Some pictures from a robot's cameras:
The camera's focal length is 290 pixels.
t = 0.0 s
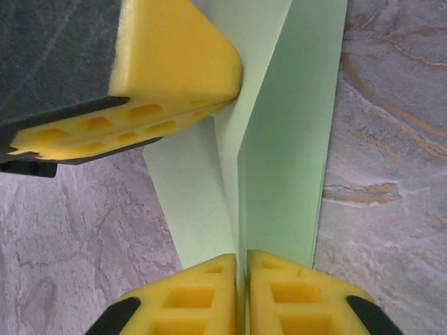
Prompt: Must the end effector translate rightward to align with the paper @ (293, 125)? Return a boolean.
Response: true

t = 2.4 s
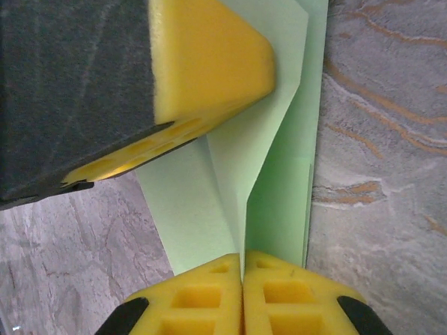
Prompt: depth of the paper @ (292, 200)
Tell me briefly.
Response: Maybe 0.089 metres.

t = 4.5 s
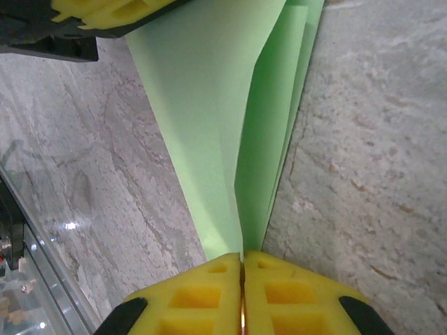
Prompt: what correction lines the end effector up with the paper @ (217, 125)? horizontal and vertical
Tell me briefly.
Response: About 0.009 metres to the left and 0.040 metres up.

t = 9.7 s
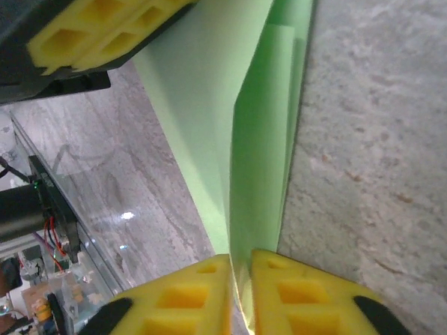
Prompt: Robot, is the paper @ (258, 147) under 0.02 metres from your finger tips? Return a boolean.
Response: false

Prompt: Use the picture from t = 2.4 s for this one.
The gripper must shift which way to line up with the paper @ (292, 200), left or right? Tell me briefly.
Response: Right, that's it.

